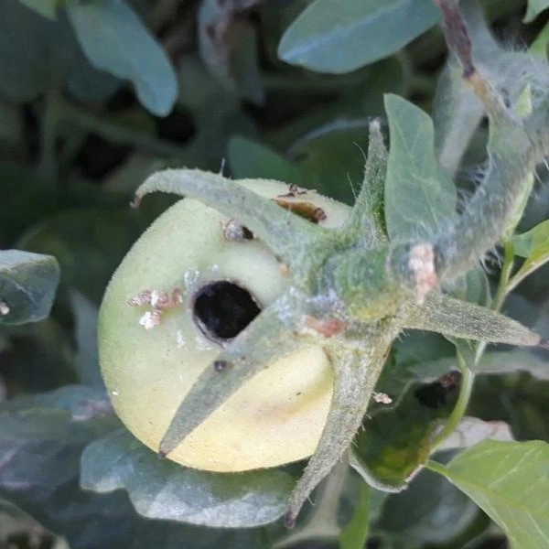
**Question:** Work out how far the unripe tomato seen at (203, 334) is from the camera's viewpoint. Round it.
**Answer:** Roughly 19 centimeters from the viewpoint.

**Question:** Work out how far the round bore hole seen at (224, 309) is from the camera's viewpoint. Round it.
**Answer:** Roughly 19 centimeters from the viewpoint.

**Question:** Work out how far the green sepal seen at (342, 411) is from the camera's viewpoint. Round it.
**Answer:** Roughly 19 centimeters from the viewpoint.

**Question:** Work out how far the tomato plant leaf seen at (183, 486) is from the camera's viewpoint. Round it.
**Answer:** Roughly 23 centimeters from the viewpoint.

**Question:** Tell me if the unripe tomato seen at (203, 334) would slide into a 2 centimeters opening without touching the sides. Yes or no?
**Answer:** no

